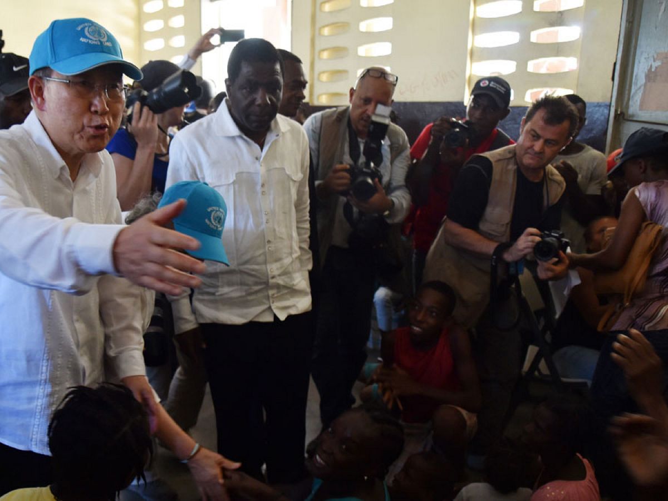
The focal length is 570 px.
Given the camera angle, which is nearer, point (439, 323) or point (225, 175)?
point (225, 175)

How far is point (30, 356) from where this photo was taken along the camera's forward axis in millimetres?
1223

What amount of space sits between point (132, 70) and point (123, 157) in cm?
108

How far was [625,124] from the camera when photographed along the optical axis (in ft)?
13.8

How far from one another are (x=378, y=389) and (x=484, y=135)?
1.54 metres

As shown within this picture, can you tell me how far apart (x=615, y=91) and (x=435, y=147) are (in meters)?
1.74

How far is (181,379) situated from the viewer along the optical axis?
2.79 metres

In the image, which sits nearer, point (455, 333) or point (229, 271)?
point (229, 271)

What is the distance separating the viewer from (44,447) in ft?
4.15

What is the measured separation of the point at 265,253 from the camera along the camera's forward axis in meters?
2.07

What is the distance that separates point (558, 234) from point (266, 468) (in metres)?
1.55

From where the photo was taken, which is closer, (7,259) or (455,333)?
(7,259)

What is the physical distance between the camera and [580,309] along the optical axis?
302 cm

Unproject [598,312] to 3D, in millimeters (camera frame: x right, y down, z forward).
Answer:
(1306, 307, 2931)

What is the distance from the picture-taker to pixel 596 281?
2510 millimetres

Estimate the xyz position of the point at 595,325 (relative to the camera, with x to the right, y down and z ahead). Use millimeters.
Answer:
(1326, 383, 3007)

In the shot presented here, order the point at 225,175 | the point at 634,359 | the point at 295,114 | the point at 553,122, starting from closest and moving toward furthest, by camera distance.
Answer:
the point at 634,359, the point at 225,175, the point at 553,122, the point at 295,114

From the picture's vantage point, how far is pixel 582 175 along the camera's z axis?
351cm

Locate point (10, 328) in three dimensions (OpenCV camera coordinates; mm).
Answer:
(-706, 171, 1204)

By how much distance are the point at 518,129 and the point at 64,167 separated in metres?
4.12

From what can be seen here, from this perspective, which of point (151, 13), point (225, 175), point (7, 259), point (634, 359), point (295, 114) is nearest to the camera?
point (7, 259)

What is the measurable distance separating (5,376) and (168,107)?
52.9 inches

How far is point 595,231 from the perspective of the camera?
3.15 m
